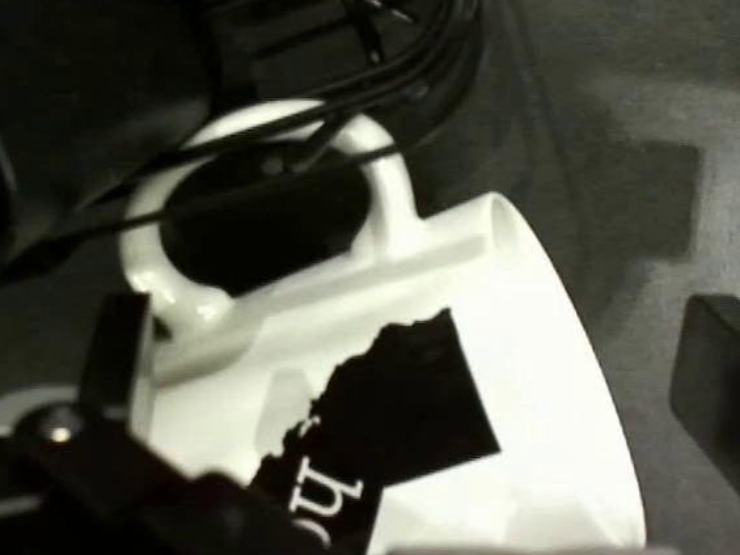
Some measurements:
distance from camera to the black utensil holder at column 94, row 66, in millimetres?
168 millimetres
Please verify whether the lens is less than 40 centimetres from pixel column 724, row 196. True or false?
true
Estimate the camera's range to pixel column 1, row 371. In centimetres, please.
33.1 centimetres
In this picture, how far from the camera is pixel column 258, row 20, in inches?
9.8 inches
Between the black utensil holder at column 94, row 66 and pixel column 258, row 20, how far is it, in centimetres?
8.8 centimetres
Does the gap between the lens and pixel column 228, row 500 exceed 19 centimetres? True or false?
false
